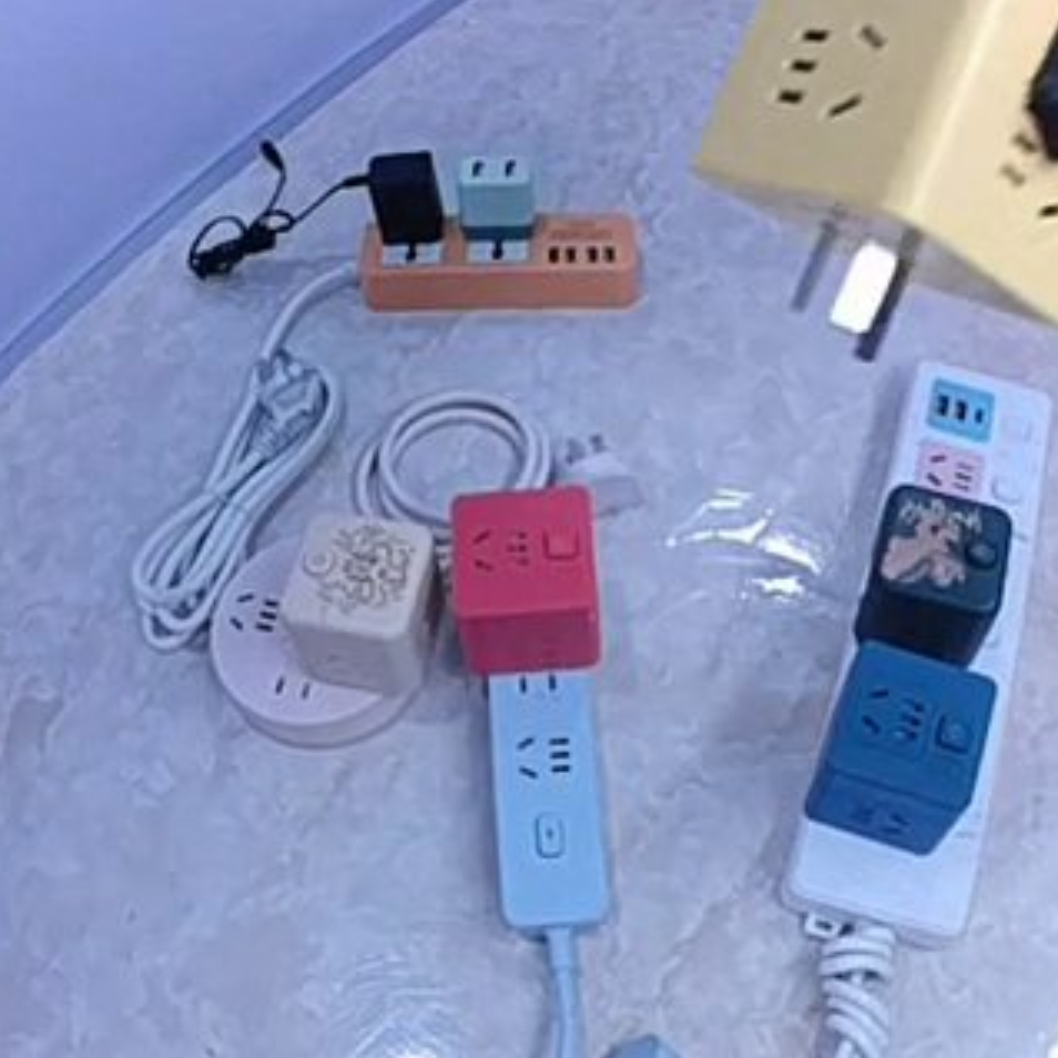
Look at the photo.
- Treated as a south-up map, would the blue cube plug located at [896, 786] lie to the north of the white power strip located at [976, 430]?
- Yes
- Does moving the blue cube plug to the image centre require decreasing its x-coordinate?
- Yes
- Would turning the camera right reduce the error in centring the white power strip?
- Yes
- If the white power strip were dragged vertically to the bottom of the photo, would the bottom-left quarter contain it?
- No
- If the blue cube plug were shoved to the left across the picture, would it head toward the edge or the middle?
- The middle
